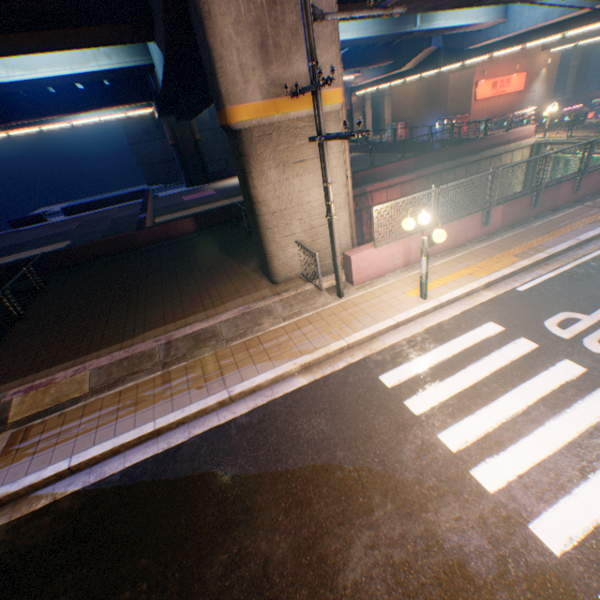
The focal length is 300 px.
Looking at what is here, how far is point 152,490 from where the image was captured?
4.94m

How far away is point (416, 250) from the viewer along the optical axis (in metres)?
9.48

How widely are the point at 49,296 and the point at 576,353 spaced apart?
17043 millimetres

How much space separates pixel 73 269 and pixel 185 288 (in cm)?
832

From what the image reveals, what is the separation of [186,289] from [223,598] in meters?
8.66

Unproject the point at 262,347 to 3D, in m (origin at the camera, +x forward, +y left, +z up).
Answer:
(7.35, 0.91, -1.16)

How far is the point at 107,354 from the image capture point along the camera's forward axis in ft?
26.0

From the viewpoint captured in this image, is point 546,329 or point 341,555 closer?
point 341,555

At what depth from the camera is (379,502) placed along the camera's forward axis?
423 cm

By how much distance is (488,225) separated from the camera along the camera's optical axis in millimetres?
10344

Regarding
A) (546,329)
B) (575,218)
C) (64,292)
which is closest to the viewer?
(546,329)

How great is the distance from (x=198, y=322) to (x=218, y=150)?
4359cm

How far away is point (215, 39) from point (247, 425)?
8203 millimetres

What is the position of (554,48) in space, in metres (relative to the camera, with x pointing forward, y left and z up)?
(29.44, -24.98, 24.70)

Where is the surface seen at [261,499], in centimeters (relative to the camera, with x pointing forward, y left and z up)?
(454, 59, -301)

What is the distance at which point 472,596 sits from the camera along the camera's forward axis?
329cm

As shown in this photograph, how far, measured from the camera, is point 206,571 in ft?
12.8

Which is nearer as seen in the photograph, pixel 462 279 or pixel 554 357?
pixel 554 357

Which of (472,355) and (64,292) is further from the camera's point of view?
(64,292)

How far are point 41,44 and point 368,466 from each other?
14.3 m

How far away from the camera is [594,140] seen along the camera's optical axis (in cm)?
1045

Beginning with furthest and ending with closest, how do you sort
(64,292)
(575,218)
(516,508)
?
(64,292)
(575,218)
(516,508)

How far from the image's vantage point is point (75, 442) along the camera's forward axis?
5.82m
